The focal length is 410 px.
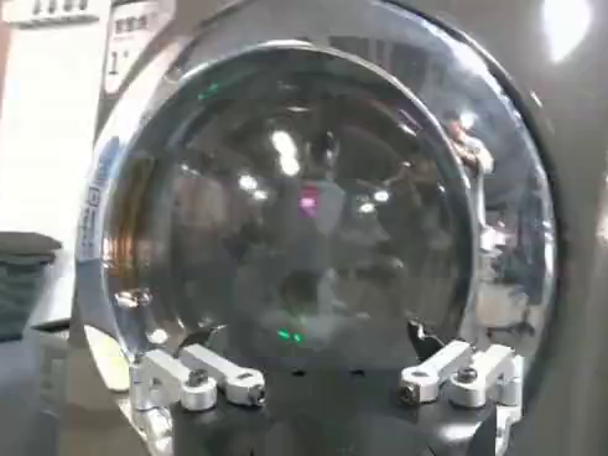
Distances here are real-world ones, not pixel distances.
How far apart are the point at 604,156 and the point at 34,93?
2085mm

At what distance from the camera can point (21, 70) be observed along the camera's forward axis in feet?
5.866

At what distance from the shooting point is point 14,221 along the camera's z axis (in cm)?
182.6

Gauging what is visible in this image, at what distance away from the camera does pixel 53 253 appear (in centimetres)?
161.6

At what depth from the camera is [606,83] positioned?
371 mm

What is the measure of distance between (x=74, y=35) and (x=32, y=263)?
0.940 m

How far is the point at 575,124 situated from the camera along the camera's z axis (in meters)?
0.377

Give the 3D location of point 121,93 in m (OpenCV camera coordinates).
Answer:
(-0.245, -0.180, 0.540)

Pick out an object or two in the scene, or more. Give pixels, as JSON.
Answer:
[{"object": "door", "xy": [316, 211]}]

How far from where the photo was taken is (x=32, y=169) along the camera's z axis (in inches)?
69.45

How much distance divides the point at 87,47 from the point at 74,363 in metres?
1.532

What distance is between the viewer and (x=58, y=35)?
5.529 feet

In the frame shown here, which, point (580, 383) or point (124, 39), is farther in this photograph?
point (124, 39)

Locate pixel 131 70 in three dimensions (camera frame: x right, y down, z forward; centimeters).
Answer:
(-22.9, -21.0, 53.4)

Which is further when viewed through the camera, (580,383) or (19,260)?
(19,260)

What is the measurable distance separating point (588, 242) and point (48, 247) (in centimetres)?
178.7

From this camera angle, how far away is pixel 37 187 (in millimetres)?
1753

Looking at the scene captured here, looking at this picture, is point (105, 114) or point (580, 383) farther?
point (105, 114)
